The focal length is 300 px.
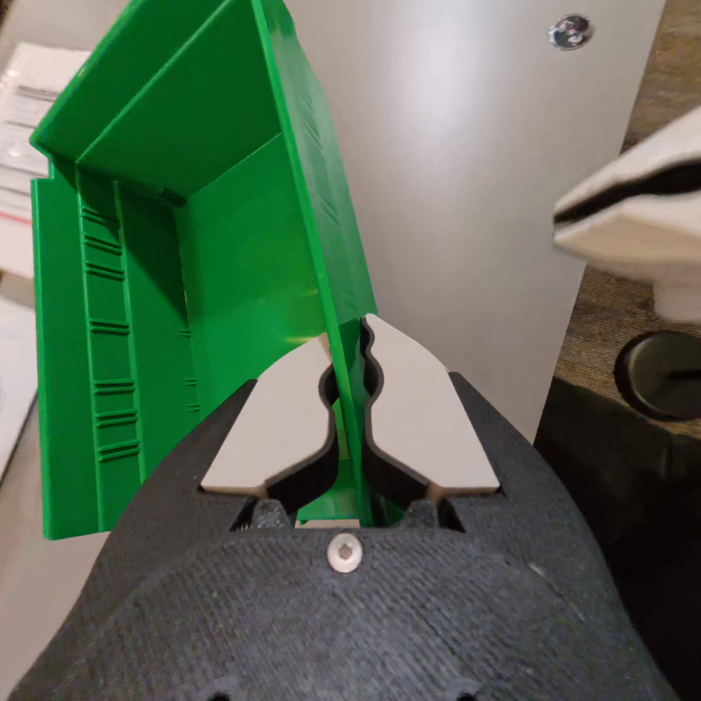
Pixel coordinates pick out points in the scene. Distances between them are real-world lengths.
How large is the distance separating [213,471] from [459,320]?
0.734 ft

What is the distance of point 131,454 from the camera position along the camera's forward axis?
0.209 metres

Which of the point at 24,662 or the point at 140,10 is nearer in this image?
the point at 140,10

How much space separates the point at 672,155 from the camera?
9.3 cm

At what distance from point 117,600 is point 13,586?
0.429 meters

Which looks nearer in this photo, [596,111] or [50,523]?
[50,523]

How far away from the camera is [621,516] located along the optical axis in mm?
259

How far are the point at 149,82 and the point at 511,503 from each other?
29.6 centimetres

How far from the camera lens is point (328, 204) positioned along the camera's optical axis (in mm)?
135

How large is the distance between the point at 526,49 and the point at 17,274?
1.886 feet

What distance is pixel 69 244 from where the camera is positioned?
0.696 feet

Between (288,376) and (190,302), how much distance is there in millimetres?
221

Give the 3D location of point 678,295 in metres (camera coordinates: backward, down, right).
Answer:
(-0.110, -0.020, 0.121)

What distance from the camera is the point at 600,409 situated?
12.85 inches

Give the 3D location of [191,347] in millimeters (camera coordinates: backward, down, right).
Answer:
(-263, -2, -142)

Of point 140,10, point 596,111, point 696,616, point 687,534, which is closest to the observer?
point 140,10

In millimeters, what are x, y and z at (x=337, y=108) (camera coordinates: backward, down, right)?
(-293, -238, -13)

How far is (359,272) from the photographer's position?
163 mm

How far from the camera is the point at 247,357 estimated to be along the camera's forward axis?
23.6 cm

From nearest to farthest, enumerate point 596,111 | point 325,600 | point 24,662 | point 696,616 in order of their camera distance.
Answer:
point 325,600 < point 696,616 < point 596,111 < point 24,662

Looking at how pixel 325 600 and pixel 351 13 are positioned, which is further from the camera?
pixel 351 13

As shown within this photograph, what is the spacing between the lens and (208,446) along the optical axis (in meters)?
0.073

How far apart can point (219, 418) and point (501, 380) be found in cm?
22.0
